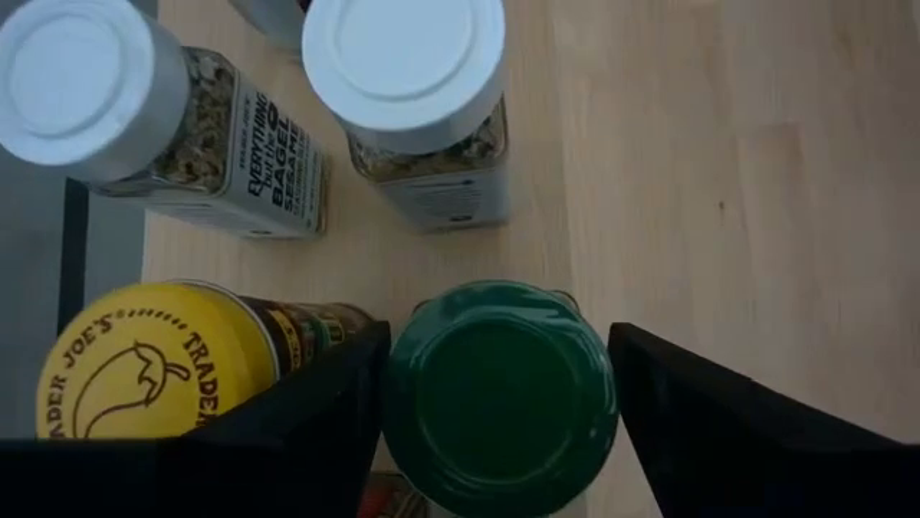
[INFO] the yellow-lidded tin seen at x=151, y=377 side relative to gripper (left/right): left
